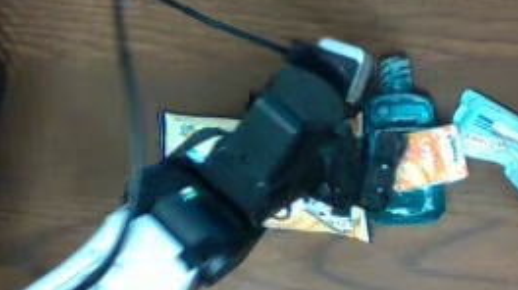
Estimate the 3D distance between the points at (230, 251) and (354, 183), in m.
0.159
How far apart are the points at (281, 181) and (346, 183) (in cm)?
8.0
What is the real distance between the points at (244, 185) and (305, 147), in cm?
4.8
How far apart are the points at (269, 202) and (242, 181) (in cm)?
4.1
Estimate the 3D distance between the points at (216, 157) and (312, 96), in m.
0.077
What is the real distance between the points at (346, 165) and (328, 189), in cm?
2.8
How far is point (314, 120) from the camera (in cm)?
58.7
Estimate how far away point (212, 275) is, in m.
0.576
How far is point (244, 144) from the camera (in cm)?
59.4
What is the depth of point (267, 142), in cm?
58.4
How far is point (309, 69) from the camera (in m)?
0.625
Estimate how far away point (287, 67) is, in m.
0.613
